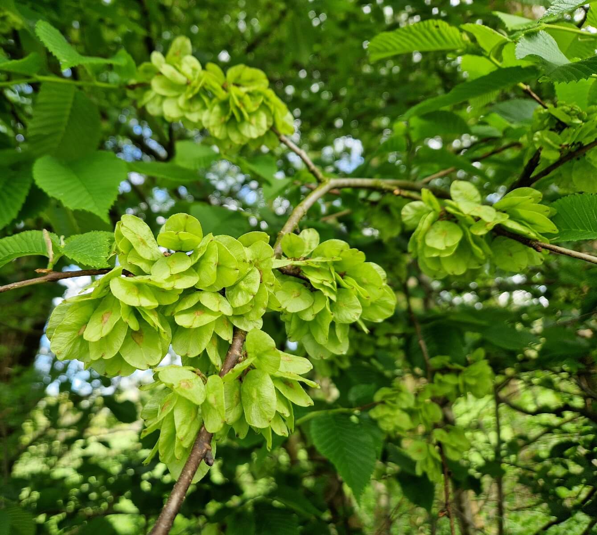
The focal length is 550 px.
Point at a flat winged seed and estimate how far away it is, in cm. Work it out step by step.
Pixel: (183, 383)
Edge pixels: (158, 368), (204, 396)
Size in the image = √((204 − 158)² + (396 − 368)²) = 54 px
True size ≈ 1.8 cm
Depth = focal length × true size ÷ size in the image = 550 × 1.8 ÷ 54 = 18.3 cm
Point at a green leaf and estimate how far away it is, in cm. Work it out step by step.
Pixel: (475, 88)
Edge pixels: (404, 114), (534, 68)
Size in the image = √((534 − 404)² + (114 − 68)²) = 138 px
True size ≈ 6.6 cm
Depth = focal length × true size ÷ size in the image = 550 × 6.6 ÷ 138 = 26.3 cm
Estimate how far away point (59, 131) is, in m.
0.304
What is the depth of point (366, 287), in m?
0.234
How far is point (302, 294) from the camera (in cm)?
22.3
